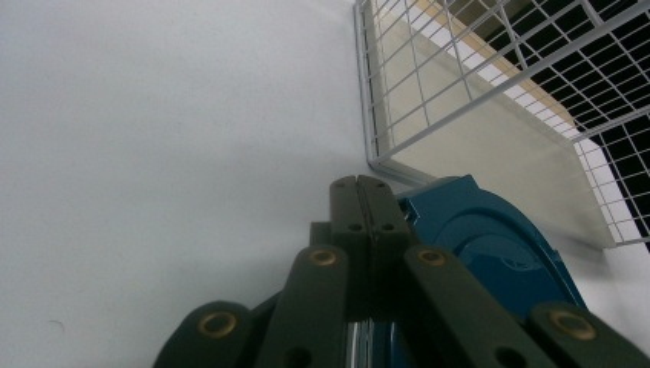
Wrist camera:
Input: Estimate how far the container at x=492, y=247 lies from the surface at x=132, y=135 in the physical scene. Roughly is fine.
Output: About 15 cm
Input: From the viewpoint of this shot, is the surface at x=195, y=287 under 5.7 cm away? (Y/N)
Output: N
